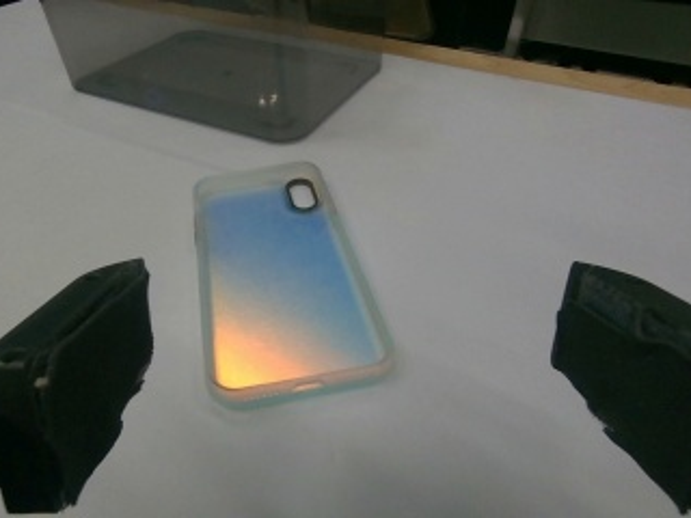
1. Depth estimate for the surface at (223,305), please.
21.0 cm, roughly.
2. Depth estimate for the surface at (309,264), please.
23.2 cm, roughly.
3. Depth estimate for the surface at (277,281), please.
22.2 cm, roughly.
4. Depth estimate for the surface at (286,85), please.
28.4 cm, roughly.
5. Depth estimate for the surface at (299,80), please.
28.8 cm, roughly.
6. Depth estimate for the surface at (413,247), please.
24.4 cm, roughly.
